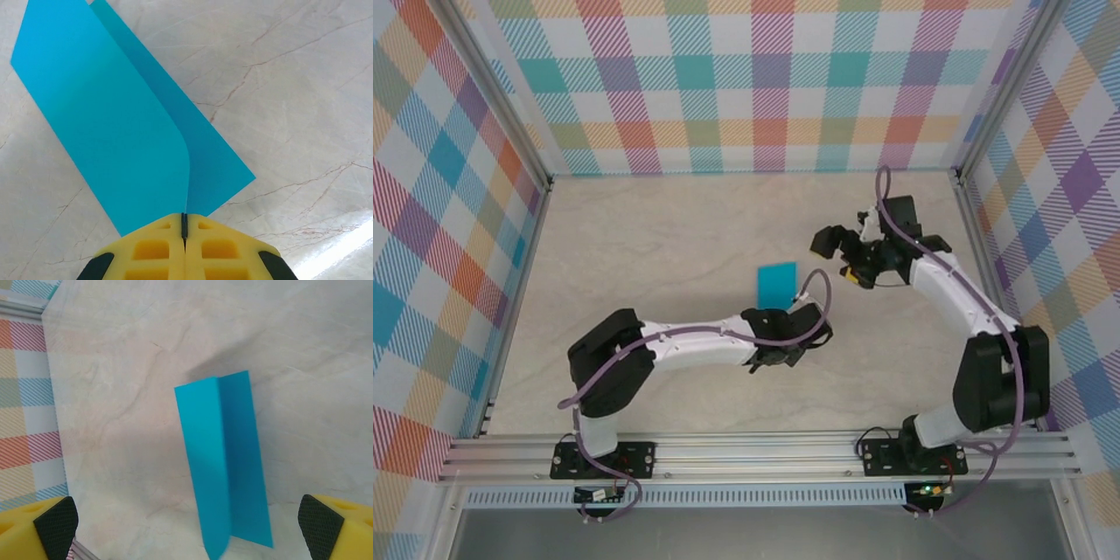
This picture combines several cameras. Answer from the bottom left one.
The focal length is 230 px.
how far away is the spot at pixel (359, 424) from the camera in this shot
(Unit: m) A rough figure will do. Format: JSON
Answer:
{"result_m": 0.17}
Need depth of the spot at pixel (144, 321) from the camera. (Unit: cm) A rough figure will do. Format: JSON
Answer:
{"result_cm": 34}
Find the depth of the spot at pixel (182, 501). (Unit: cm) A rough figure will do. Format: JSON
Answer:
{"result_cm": 33}
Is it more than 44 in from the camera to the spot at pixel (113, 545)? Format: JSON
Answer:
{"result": false}
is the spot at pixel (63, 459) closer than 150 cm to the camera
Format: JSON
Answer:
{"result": true}
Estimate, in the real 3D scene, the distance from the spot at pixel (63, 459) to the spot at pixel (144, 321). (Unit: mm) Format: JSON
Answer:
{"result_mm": 546}
